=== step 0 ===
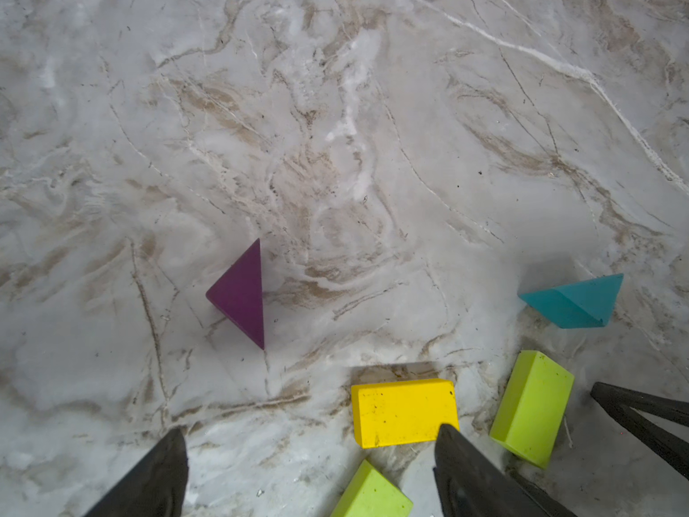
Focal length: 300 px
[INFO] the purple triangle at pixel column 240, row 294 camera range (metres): 0.153
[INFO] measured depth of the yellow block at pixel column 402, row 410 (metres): 0.176
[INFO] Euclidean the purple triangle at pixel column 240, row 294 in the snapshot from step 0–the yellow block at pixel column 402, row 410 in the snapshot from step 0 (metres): 0.111
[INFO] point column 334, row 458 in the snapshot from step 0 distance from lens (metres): 0.173
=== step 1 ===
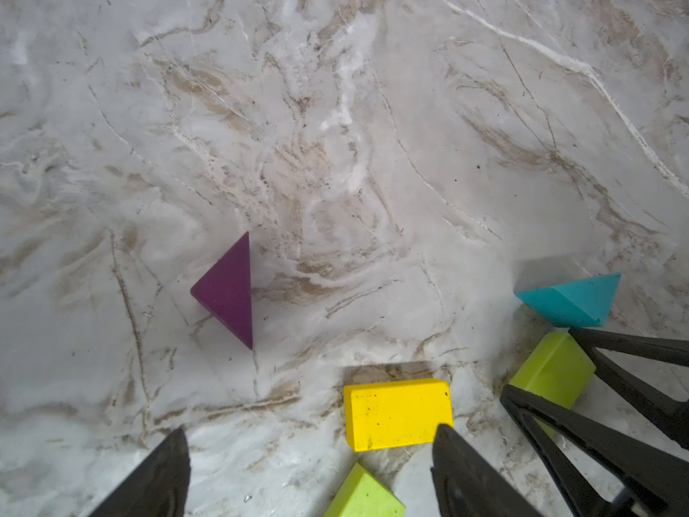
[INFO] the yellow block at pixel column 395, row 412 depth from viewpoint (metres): 0.169
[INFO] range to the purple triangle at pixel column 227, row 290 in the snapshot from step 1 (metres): 0.143
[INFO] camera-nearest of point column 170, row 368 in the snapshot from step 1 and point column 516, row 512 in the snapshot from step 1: point column 516, row 512 in the snapshot from step 1
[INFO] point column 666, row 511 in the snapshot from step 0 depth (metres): 0.225
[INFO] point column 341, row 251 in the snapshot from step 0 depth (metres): 0.205
